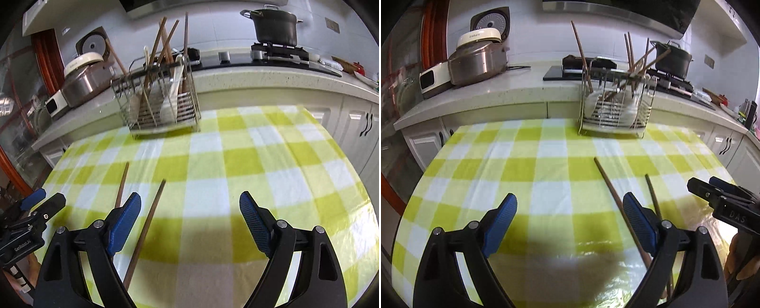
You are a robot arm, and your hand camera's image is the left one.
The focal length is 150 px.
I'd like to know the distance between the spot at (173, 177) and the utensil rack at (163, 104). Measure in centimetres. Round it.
14
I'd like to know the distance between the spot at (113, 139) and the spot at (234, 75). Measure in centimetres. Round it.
35
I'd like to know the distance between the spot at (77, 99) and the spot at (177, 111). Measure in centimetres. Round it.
64
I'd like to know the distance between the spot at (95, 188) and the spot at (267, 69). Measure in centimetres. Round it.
46
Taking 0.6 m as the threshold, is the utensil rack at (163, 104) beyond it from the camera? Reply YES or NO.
NO.
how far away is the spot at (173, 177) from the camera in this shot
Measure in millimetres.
220
